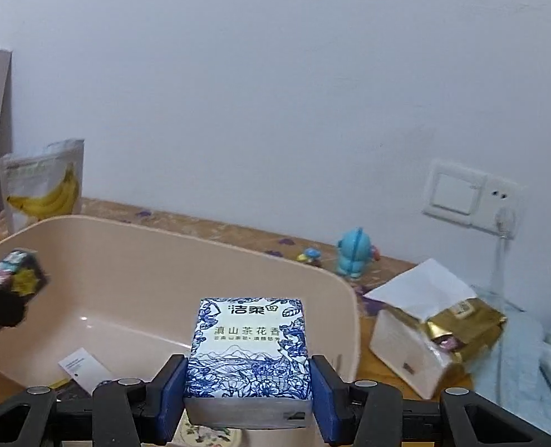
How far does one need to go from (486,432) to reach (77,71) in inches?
30.40

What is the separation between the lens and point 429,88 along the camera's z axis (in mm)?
576

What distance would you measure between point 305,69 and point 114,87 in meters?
0.323

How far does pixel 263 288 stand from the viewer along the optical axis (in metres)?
0.359

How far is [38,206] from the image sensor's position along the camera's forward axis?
0.497m

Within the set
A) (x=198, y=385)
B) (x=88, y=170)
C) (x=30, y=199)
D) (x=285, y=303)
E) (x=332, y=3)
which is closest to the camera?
(x=198, y=385)

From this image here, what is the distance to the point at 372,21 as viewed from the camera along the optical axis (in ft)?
1.827

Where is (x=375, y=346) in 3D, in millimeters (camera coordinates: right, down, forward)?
(111, 132, 433)

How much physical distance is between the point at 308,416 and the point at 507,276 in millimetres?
660

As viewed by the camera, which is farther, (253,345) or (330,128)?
(330,128)

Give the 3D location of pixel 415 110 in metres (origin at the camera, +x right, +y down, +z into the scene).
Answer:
(0.212, -0.174, 0.592)

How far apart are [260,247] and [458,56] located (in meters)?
0.428

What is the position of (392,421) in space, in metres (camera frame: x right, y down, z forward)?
(0.025, 0.040, 0.076)

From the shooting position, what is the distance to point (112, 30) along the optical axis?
620 millimetres

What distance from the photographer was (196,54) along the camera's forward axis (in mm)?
617

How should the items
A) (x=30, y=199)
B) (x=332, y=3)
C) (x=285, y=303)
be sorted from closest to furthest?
1. (x=285, y=303)
2. (x=30, y=199)
3. (x=332, y=3)

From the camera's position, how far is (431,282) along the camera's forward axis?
46.1cm

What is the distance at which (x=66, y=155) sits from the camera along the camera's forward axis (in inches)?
20.06

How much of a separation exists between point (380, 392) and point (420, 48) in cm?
59.1

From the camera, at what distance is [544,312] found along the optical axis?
25.79 inches

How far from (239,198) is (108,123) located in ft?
0.887

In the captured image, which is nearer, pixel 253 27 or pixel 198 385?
pixel 198 385
